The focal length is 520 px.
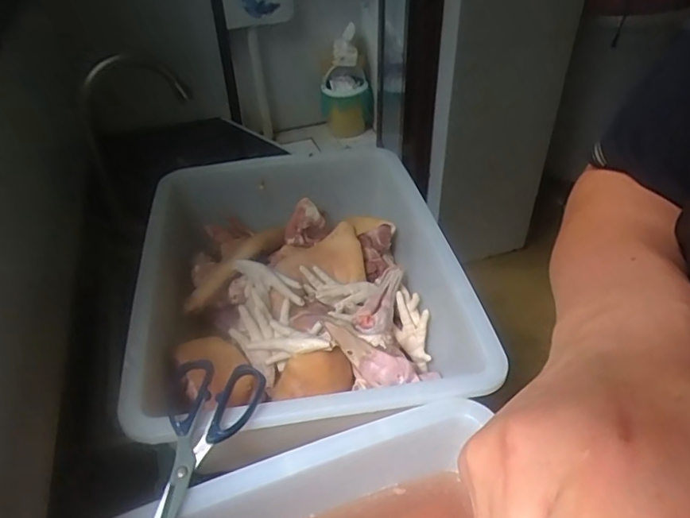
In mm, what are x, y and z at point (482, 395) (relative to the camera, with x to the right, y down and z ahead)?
(133, 133, 508)

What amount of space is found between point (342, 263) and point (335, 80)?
1.751 meters

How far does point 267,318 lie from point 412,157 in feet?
3.191

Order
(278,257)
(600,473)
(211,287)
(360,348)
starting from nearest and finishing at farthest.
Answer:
(600,473) → (360,348) → (211,287) → (278,257)

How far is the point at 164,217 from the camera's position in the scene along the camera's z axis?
795 mm

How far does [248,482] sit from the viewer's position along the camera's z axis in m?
0.438

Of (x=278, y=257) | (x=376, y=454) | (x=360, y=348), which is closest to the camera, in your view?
(x=376, y=454)

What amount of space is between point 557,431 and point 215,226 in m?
0.773

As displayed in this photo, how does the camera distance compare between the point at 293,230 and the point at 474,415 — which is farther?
the point at 293,230

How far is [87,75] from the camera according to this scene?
0.803 m

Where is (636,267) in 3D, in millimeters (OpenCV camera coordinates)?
(121, 3, 217)

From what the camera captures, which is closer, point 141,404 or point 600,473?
point 600,473

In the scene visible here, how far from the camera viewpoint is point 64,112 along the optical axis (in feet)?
3.033

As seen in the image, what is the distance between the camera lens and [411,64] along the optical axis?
116.5 centimetres

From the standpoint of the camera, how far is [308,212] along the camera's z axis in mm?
855

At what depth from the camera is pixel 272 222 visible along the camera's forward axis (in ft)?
3.072

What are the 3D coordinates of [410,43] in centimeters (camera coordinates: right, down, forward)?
(13.8, -45.5, 110.1)

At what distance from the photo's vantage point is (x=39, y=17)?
2.251 ft

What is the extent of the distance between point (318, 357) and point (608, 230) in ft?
1.312

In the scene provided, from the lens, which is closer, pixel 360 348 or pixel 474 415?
pixel 474 415

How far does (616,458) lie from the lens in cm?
11.7

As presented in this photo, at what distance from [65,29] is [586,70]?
1.176m

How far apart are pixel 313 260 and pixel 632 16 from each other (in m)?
1.037
